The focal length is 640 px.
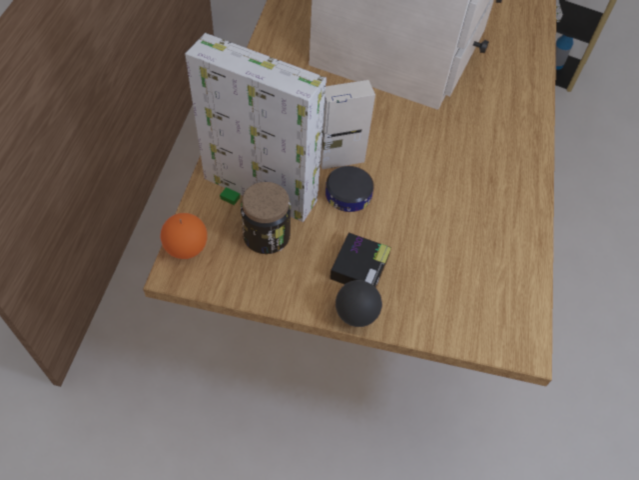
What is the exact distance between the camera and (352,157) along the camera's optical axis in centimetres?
119.4

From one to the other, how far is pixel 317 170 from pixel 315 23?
36.9 centimetres

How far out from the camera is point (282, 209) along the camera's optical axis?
3.321 ft

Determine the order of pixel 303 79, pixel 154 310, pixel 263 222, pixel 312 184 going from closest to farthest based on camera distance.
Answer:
pixel 303 79 → pixel 263 222 → pixel 312 184 → pixel 154 310

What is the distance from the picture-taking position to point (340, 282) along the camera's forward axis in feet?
3.475

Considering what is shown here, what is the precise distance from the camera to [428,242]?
1.118 metres

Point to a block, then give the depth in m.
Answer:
(230, 196), 1.138 m

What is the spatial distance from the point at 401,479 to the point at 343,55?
0.945m

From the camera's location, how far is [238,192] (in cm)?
114.4

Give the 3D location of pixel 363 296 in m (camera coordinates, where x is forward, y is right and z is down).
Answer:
(0.968, 0.066, 0.085)

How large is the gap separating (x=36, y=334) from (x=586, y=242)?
1487 millimetres

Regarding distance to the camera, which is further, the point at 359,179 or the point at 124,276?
the point at 124,276

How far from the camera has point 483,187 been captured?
1193 mm

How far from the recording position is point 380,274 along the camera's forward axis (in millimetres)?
1057

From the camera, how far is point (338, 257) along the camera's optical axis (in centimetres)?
105.5

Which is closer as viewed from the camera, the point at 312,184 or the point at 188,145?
the point at 312,184

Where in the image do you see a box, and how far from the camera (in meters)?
(359, 260), 1.054 meters

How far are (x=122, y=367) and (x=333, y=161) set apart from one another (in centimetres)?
80.5

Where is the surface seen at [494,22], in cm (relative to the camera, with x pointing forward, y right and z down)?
(147.0, 39.5, -49.1)
